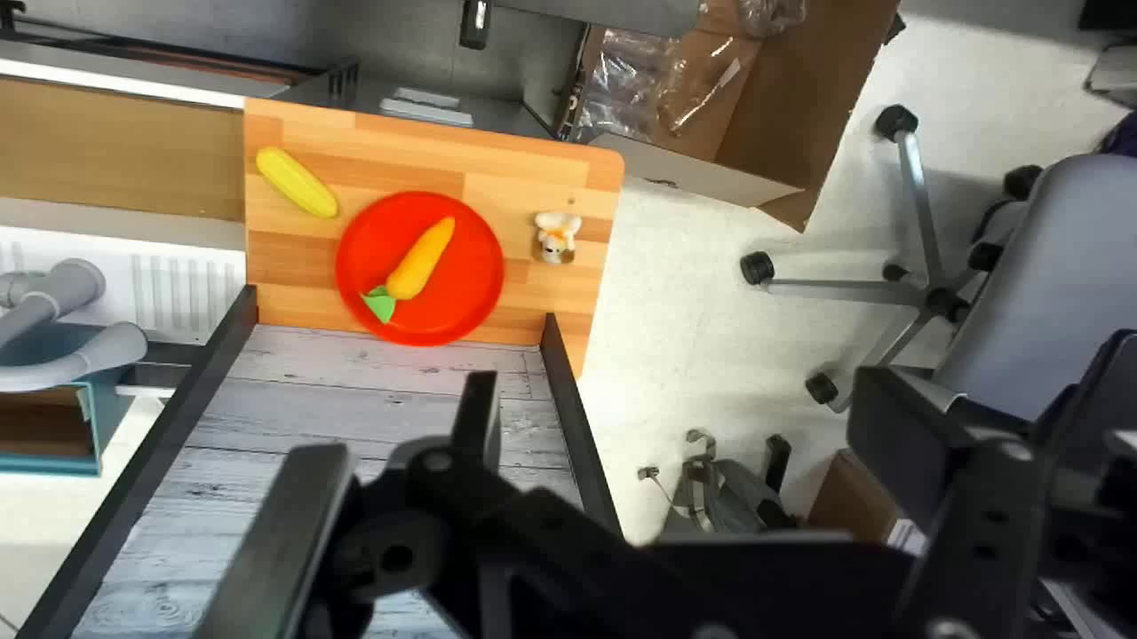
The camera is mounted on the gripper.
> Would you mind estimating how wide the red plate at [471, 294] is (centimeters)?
18.1 centimeters wide.
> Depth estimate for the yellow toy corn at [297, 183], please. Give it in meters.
Somewhere near 0.648 meters.
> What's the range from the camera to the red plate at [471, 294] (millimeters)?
About 742 millimeters from the camera.
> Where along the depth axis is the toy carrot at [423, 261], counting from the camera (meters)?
The camera is 0.683 meters from the toy carrot at [423, 261].
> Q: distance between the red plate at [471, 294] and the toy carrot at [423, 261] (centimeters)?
Around 7.9 centimeters, point to point.
